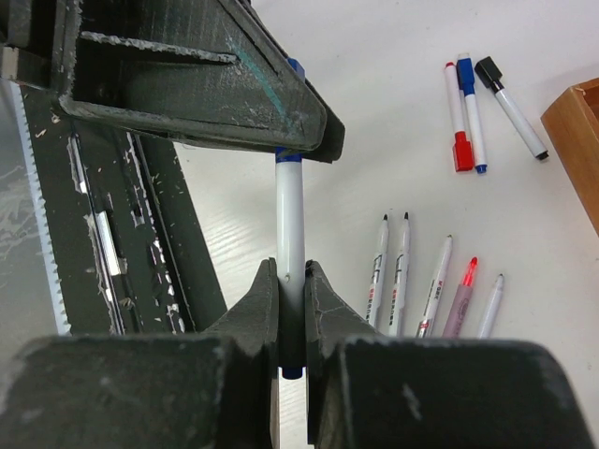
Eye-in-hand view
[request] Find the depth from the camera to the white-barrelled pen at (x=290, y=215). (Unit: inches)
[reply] 4.6 inches
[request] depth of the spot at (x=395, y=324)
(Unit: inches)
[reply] 11.6 inches
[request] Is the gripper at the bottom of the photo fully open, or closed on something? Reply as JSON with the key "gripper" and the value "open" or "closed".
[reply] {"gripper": "closed"}
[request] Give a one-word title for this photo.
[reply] Markers
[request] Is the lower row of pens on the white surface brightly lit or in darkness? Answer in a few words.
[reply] Fairly brightly lit
